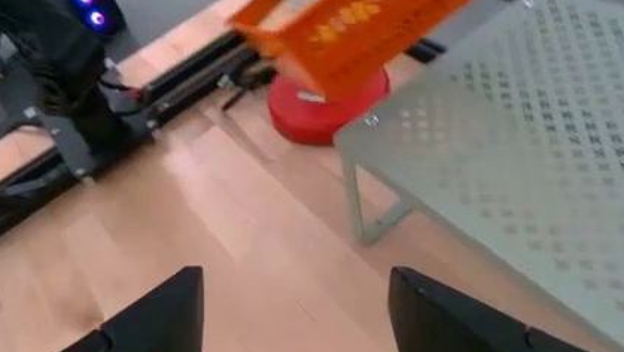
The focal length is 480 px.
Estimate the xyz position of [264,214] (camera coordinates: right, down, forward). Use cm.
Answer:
(-5.3, 4.1, 52.1)

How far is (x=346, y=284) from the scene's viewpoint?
1.489 feet

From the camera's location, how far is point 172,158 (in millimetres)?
600

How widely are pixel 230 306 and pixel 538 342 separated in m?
0.412

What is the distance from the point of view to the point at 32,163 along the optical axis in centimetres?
61.5

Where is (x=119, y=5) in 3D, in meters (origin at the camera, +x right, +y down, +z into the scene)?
(-1.055, -0.933, 2.593)

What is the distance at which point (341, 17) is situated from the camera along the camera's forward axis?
10.15 inches

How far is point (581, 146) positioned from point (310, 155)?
0.295 metres

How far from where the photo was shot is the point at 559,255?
0.915 ft

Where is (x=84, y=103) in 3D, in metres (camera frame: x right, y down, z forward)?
(-0.276, -0.088, 0.563)

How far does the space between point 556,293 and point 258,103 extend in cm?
45.0

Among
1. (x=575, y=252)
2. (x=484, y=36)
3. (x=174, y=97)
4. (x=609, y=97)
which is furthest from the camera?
(x=174, y=97)

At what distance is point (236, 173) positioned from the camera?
56.6 centimetres

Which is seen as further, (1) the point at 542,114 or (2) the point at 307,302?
(2) the point at 307,302

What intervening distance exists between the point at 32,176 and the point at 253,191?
0.314m

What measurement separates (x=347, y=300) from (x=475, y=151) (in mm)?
185

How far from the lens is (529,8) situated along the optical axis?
418 mm

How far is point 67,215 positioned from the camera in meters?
0.569

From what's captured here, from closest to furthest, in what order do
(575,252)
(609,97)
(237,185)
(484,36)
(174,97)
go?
(575,252) < (609,97) < (484,36) < (237,185) < (174,97)

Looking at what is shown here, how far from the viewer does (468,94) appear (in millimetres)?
369

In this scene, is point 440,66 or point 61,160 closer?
point 440,66

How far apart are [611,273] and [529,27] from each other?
21.5 cm

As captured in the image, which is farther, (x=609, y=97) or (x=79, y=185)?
(x=79, y=185)
